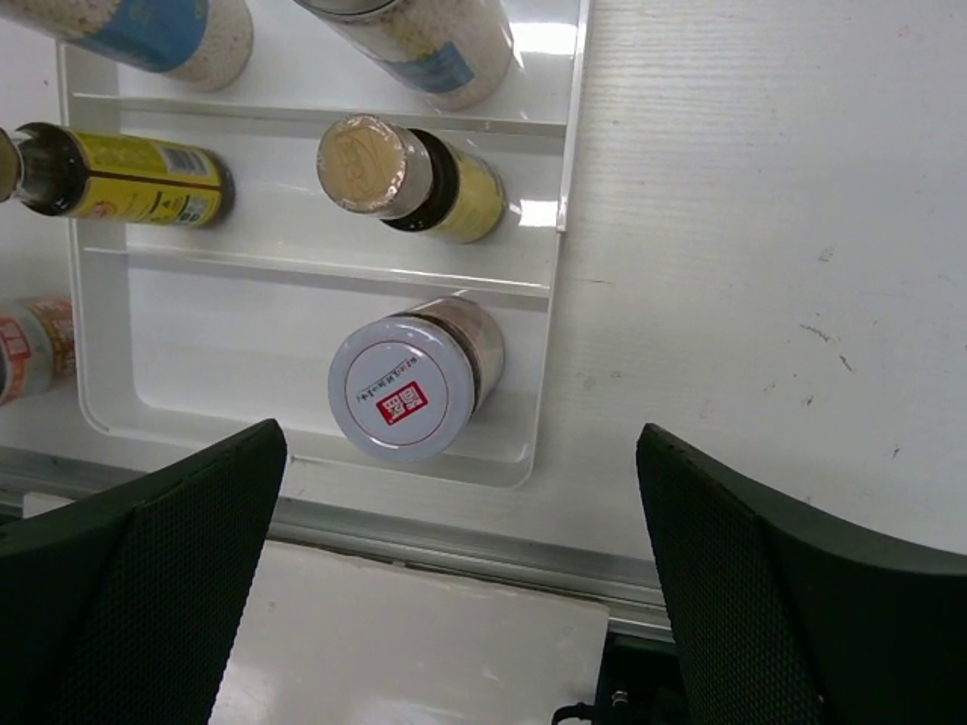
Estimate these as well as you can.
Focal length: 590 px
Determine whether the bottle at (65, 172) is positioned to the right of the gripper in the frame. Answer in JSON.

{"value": false}

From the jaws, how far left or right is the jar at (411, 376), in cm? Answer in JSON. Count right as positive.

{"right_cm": -2.3}

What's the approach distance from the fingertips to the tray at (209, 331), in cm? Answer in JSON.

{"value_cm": 16.3}

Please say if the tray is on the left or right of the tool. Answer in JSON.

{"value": "left"}

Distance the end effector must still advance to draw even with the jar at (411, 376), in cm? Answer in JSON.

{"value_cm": 6.8}

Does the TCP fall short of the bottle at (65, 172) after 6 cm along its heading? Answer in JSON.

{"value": true}

